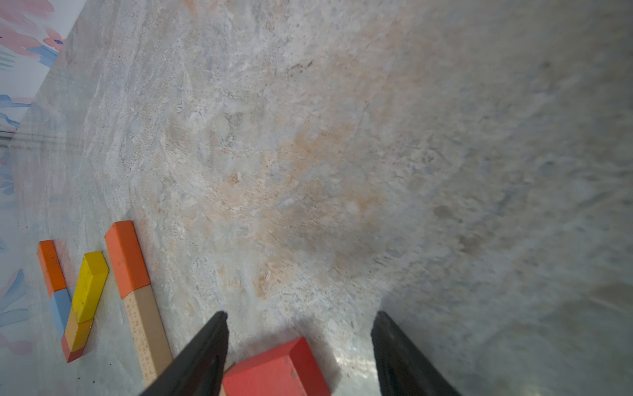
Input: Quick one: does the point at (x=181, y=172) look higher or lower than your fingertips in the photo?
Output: higher
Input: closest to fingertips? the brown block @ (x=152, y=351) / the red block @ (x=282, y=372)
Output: red block
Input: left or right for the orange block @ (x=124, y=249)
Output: left
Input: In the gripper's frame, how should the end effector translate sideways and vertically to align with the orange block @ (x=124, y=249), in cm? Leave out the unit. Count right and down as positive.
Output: [-15.8, 3.8]
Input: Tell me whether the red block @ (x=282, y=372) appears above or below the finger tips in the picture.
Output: below
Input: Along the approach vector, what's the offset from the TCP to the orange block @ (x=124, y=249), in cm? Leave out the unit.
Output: 9.2
